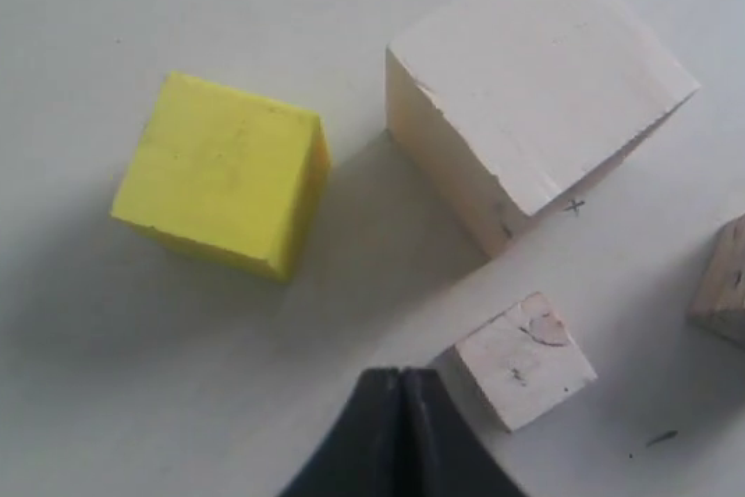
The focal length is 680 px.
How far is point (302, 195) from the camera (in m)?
0.266
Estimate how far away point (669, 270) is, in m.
0.305
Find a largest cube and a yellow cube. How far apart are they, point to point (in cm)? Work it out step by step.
Largest cube: at (531, 81), depth ~ 23.9 cm
Yellow cube: at (227, 174), depth ~ 24.8 cm
Difference in the image plane ~ 11.2 cm
Depth difference = 24.8 - 23.9 = 0.9 cm
Distance = sqrt(difference in the image plane**2 + depth difference**2) = sqrt(11.2**2 + 0.9**2) = 11.2 cm
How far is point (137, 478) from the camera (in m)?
0.280
